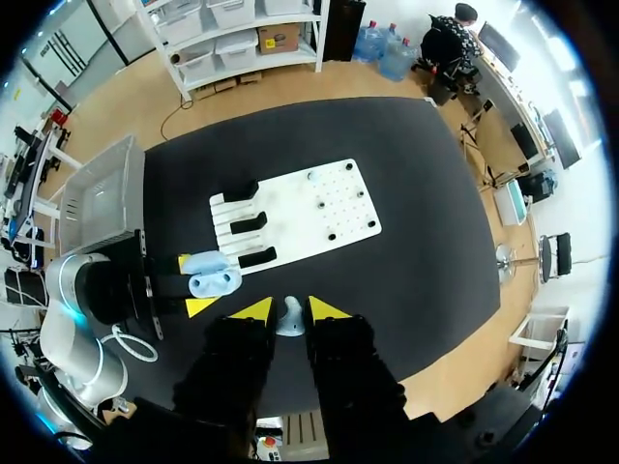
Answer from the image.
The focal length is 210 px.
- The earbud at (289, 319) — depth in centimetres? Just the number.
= 9.6
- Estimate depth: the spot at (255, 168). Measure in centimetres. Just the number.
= 38.9
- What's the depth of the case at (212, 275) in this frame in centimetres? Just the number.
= 17.3
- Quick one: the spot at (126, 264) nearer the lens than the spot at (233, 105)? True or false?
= True.
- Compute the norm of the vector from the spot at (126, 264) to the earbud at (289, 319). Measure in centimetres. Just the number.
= 21.0
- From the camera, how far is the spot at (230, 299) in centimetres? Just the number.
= 33.7
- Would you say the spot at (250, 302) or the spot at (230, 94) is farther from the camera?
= spot at (230, 94)
